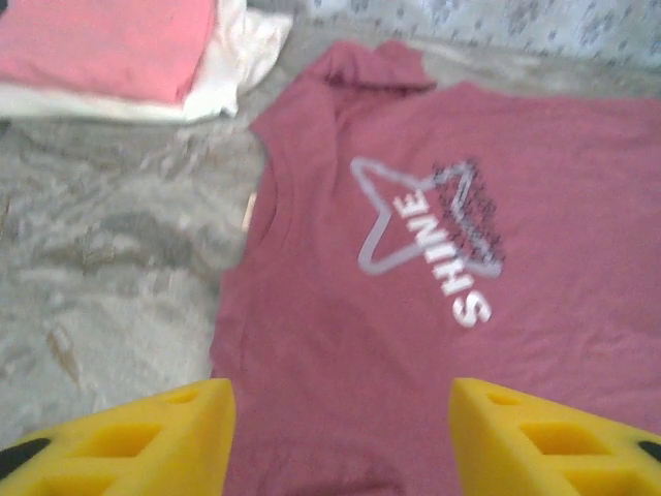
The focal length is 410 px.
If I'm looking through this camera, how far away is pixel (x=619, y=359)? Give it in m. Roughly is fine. Roughly 0.35 meters from the viewpoint.
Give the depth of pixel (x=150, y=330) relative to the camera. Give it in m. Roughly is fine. It's 0.31 meters away.
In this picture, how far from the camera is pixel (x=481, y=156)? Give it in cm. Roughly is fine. It's 46 centimeters away.
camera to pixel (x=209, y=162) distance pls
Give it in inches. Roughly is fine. The depth is 16 inches.
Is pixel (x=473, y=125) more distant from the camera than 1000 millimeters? no
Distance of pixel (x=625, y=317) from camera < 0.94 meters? yes
